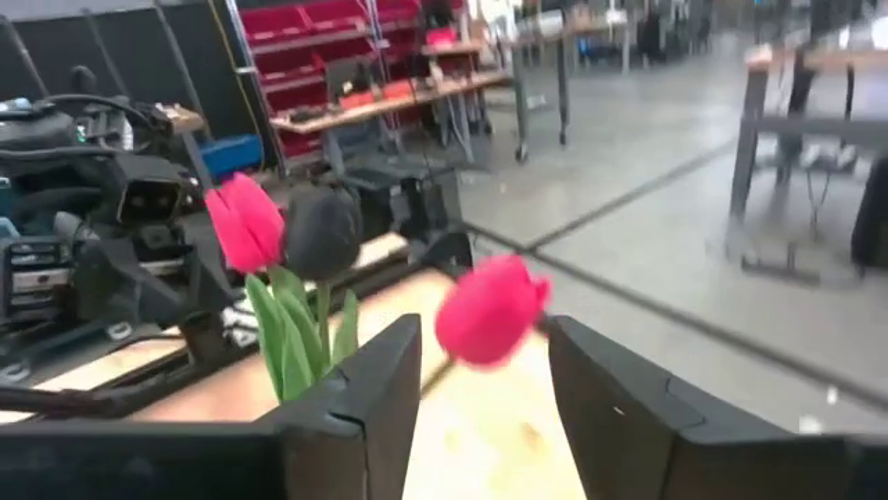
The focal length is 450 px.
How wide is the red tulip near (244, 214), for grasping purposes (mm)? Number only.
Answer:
30
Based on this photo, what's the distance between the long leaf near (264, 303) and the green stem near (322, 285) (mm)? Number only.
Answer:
49
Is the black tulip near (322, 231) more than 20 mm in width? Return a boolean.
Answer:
true
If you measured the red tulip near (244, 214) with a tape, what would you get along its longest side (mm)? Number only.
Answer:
44
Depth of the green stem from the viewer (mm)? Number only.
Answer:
210
